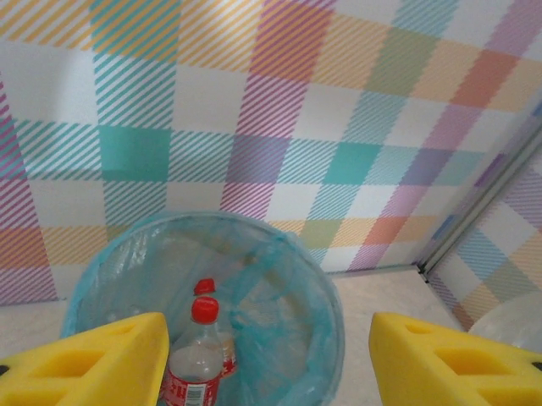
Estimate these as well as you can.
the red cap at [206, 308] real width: 3.0 cm
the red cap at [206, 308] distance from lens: 36.6 cm
